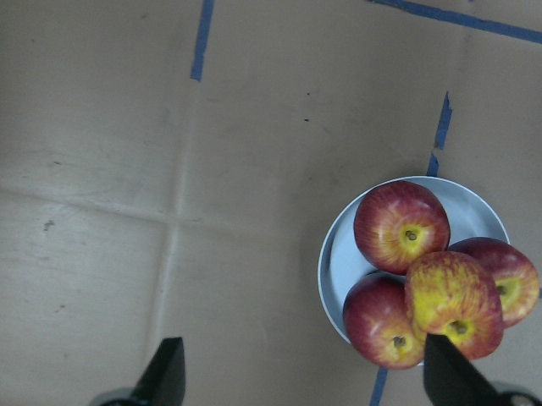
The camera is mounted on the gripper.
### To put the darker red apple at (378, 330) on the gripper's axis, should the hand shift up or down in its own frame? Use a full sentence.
In the gripper frame, the vertical direction toward the darker red apple at (378, 330) is down.

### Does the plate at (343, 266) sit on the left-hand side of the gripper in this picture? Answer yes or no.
no

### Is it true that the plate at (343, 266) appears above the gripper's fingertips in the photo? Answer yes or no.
Yes.

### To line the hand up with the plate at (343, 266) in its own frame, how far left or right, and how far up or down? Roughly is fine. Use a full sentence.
The sideways and vertical offset from the gripper's axis to the plate at (343, 266) is 5 centimetres right and 2 centimetres down.

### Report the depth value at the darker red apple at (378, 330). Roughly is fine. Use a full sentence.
By my estimate, the darker red apple at (378, 330) is 32 centimetres from the camera.

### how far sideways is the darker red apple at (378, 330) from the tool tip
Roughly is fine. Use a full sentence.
The left/right displacement of the darker red apple at (378, 330) relative to the tool tip is 7 centimetres right.

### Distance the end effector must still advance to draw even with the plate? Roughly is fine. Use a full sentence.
The approach depth from the fingertips to the plate is about 21 centimetres.

